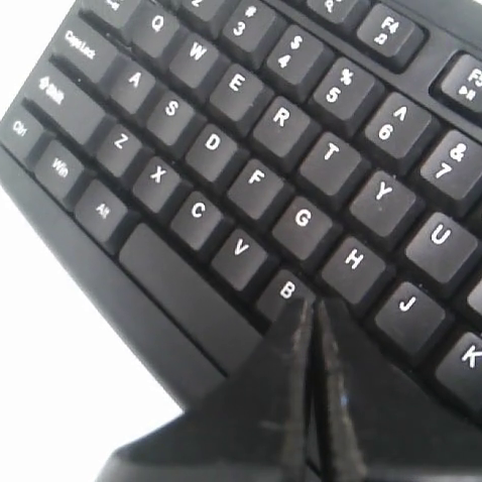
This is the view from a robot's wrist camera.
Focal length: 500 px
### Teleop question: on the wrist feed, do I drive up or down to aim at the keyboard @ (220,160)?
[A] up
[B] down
A

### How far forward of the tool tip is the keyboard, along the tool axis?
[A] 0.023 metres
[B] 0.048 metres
B

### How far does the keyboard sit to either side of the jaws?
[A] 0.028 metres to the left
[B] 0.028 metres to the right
A

